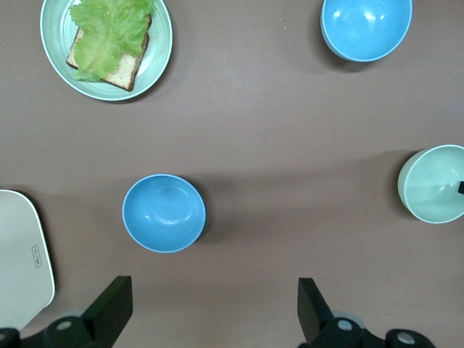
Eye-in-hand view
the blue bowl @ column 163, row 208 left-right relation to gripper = left
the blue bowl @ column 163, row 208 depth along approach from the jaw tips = 33 centimetres
